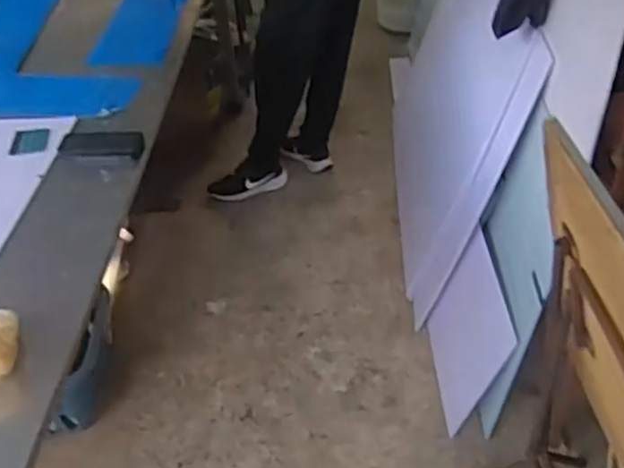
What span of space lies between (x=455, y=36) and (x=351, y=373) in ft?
3.971

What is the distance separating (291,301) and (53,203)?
1007 mm

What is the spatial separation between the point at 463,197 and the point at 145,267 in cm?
101.1

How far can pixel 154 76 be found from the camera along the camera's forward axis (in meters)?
1.843

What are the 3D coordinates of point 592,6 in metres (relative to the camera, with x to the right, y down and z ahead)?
(0.551, -0.447, 1.364)

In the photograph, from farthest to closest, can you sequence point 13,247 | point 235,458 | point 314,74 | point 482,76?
point 314,74 → point 482,76 → point 235,458 → point 13,247

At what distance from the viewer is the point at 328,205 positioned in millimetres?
2661

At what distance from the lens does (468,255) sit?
1.941 meters

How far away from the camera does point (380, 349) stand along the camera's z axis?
2.068 meters

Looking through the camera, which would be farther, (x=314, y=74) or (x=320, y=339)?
(x=314, y=74)

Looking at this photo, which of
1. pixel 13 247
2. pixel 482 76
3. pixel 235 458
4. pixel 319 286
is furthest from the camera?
pixel 319 286

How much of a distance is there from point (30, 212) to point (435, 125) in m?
1.388

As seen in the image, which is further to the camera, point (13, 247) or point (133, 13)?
point (133, 13)

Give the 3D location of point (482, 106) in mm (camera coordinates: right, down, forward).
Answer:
(490, -366, 2006)

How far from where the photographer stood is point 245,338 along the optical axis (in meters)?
2.132

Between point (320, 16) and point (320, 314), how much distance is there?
104.0cm

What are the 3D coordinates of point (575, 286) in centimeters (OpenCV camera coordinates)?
(45.0, 9.0, 118.6)

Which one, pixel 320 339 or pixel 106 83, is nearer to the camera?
pixel 106 83

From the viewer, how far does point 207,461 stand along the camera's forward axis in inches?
71.06

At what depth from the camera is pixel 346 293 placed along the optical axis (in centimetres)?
226.2

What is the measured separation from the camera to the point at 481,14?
219.6 centimetres

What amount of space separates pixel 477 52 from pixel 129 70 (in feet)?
3.275

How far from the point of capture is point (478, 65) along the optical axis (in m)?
2.073
